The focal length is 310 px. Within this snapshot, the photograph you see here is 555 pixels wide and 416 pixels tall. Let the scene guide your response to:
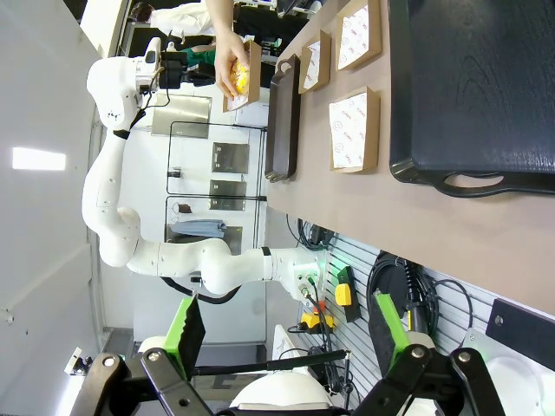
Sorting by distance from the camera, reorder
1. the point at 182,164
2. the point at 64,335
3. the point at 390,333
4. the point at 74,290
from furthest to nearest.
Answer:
the point at 182,164 > the point at 74,290 > the point at 64,335 > the point at 390,333

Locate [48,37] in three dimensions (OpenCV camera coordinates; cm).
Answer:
(-200.7, -152.5, 184.5)

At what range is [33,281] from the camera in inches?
83.01

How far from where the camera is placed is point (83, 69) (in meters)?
2.809

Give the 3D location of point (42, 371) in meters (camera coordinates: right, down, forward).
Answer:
(-2.188, 1.425, 2.011)

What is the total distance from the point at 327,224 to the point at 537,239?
1.554 feet

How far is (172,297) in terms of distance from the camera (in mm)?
4178

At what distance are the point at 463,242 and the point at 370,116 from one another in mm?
266

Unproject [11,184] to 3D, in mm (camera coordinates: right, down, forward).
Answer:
(-2050, -236, 1750)

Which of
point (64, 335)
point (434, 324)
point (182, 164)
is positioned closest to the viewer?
point (434, 324)

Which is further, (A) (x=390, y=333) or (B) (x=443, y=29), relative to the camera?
(B) (x=443, y=29)

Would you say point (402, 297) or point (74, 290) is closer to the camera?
point (402, 297)

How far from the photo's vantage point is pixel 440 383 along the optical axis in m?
0.082

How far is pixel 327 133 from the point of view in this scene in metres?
0.693

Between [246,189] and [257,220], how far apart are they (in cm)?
47.1

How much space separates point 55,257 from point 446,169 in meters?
3.421

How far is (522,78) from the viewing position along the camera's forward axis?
0.741 ft

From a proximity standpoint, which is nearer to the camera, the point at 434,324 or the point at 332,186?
the point at 434,324

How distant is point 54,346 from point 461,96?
3.538 m

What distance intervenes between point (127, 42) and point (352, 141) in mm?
4516

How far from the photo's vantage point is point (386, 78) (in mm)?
467

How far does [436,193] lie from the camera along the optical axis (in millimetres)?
368

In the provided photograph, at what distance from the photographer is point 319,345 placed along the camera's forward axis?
0.966 metres
